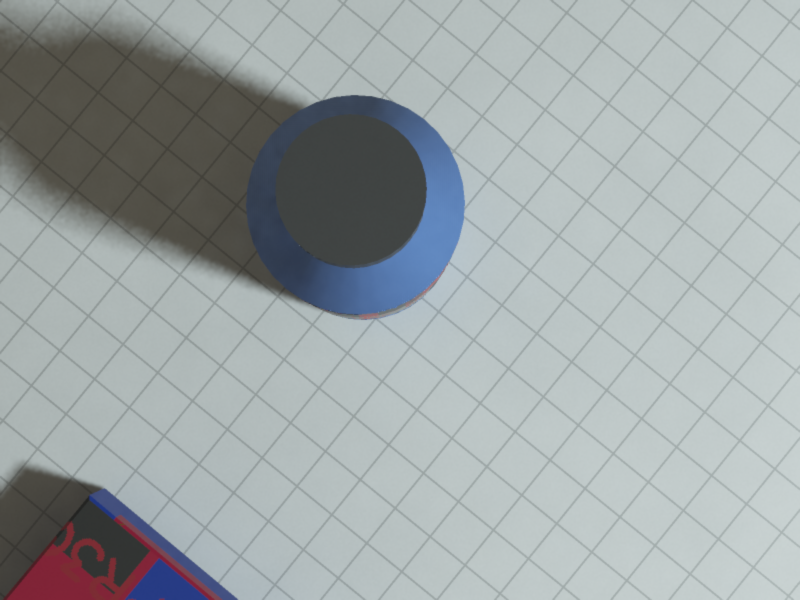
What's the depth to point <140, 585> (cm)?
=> 47.4 cm
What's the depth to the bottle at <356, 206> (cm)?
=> 38.1 cm
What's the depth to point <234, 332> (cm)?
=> 50.2 cm
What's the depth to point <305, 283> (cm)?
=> 41.0 cm
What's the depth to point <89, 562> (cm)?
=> 47.4 cm
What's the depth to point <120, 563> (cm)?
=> 47.4 cm
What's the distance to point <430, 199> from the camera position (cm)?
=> 40.1 cm
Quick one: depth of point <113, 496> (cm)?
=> 49.8 cm
